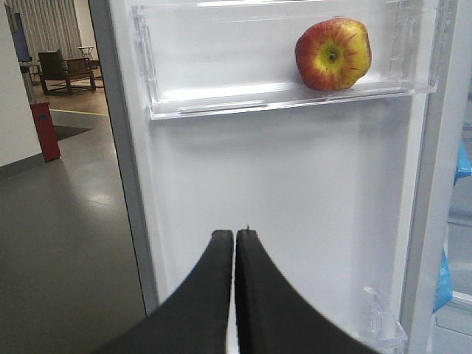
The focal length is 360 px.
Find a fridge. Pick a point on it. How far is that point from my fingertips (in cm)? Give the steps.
Where the fingertips would meet: pixel (235, 255), depth: about 12.0 cm
Fridge: pixel (340, 176), depth: about 46.0 cm
Ahead = object depth - fingertip depth = 46.0 - 12.0 = 34.0 cm
Right of the fingertips: about 13.2 cm
Down from the fingertips: about -1.5 cm
Distance = sqrt(ahead^2 + right^2 + down^2) = sqrt(34.0^2 + 13.2^2 + (-1.5)^2) = 36.5 cm
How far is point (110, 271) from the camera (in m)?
1.92
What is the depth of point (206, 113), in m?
0.33
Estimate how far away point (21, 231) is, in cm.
237.6
